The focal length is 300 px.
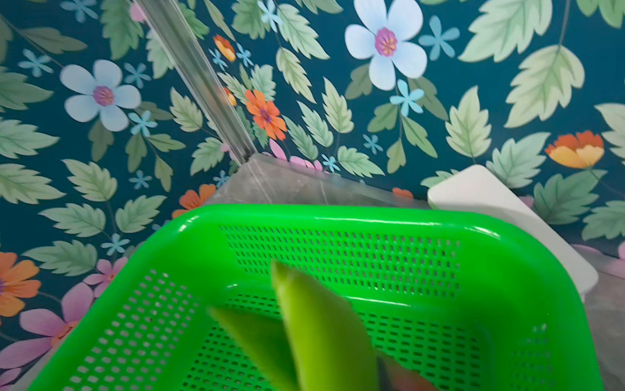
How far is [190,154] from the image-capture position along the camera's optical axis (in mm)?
565

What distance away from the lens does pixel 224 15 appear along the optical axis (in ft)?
1.331

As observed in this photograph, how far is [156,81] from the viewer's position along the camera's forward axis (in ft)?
1.635

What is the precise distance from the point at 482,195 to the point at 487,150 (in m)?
0.046

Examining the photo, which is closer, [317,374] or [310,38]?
[317,374]

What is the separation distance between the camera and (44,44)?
0.404m

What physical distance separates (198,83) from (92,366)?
0.393 metres

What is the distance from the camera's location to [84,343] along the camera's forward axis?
269 mm

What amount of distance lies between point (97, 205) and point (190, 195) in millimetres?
135

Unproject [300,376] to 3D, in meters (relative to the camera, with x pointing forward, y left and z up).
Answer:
(0.073, 0.003, -0.042)

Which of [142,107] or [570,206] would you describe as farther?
[142,107]

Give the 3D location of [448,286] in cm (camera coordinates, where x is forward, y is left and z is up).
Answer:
(25.2, -12.4, -7.6)

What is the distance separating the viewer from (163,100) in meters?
0.512

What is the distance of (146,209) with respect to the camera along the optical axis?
0.535 metres

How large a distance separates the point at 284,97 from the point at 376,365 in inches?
15.69

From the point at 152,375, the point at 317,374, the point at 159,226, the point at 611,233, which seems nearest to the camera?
the point at 317,374

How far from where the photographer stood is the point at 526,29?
0.205m

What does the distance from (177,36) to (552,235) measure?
0.533 metres

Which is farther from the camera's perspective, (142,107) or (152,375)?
(142,107)

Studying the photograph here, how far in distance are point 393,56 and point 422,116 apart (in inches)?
2.53

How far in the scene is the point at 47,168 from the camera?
43.6cm

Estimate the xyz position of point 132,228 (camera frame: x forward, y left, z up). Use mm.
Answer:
(526, 292, -51)

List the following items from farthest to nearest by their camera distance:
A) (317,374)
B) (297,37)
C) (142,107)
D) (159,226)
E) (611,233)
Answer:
(159,226)
(142,107)
(297,37)
(611,233)
(317,374)
